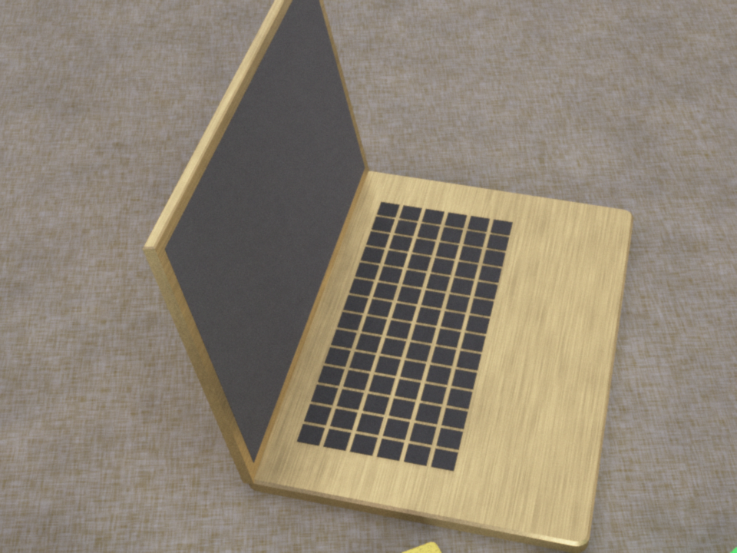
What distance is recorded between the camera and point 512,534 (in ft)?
2.856

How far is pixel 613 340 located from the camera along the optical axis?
3.260ft

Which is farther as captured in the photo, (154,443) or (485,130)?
(485,130)

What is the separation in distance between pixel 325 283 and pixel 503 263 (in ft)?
0.467

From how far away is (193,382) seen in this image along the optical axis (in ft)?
3.210

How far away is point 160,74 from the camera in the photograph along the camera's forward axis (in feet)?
4.137

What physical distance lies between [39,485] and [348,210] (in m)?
0.338

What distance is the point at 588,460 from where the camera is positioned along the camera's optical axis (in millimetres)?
912

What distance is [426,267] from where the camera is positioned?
1.049 meters

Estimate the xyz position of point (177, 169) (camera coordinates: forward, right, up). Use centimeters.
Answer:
(115.8, -16.6, 9.3)

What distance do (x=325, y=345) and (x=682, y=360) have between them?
26.7 centimetres

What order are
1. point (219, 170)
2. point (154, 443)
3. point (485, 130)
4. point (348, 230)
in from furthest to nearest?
point (485, 130) → point (348, 230) → point (154, 443) → point (219, 170)

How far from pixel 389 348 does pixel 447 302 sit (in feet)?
0.215

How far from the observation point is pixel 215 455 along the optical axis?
929 millimetres

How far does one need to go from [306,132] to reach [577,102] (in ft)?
1.114

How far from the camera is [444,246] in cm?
106.7

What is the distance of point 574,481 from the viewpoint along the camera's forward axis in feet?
2.948

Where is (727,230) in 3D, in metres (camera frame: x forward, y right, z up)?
(1.102, 0.298, 0.039)

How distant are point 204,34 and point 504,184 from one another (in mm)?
362

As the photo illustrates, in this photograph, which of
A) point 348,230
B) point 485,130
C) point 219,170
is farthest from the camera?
point 485,130

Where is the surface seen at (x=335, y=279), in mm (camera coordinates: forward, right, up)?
(1041, -26, -2)

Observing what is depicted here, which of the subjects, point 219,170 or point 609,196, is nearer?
point 219,170

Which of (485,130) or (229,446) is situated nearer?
(229,446)
